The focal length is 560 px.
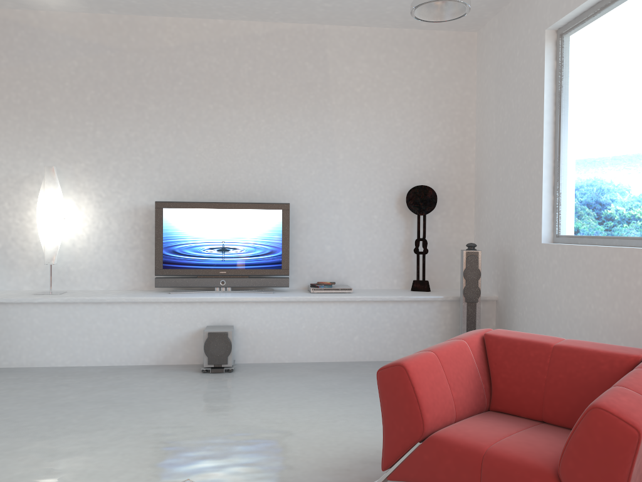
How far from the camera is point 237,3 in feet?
17.8

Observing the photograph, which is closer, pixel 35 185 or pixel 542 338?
pixel 542 338

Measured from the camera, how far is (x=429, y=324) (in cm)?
556

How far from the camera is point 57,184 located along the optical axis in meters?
5.41

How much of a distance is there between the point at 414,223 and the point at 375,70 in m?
1.72

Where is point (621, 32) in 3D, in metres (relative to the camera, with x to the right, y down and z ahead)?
(2.11, -1.46, 3.90)

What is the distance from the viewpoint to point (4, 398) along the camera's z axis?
422 cm

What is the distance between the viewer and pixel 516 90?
5.21 metres

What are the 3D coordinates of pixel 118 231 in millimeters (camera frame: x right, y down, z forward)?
(-2108, -95, 5796)

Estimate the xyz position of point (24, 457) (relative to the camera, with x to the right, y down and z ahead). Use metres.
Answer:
(-1.67, 1.22, 3.13)

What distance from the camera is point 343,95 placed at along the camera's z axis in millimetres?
6023

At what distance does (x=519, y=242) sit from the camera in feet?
16.8

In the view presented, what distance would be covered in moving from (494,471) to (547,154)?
10.6 ft

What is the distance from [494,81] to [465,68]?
58cm

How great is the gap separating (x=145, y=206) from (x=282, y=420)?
302cm

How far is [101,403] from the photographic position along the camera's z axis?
4.12 metres

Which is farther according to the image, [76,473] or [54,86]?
[54,86]

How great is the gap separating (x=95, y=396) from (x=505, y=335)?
10.1 feet

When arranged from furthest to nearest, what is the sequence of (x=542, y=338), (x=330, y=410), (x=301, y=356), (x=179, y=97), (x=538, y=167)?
(x=179, y=97)
(x=301, y=356)
(x=538, y=167)
(x=330, y=410)
(x=542, y=338)

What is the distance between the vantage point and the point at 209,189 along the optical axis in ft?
19.3

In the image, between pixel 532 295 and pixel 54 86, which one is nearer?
pixel 532 295

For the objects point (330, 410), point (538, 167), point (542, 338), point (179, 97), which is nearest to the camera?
point (542, 338)

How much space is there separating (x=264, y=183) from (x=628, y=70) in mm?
3498
